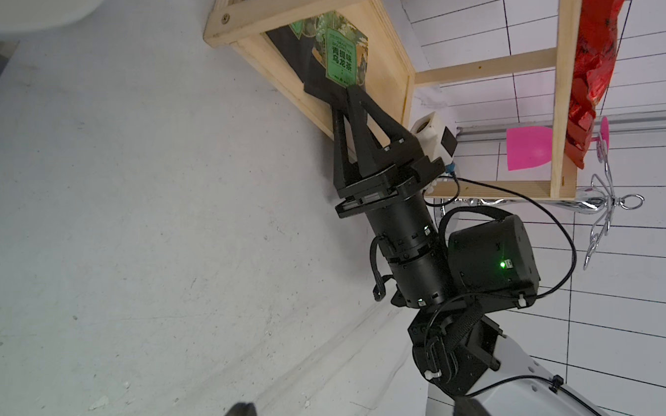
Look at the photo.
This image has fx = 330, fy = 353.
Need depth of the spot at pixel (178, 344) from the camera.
Approx. 22.0 centimetres.
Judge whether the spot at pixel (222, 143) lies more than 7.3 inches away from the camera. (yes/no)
Yes.
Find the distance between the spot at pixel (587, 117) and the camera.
Approx. 27.4 centimetres.
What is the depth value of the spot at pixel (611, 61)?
Approx. 24.4 centimetres.
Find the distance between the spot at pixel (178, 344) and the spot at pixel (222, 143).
Approx. 13.3 centimetres.
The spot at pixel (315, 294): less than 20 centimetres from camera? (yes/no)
No.
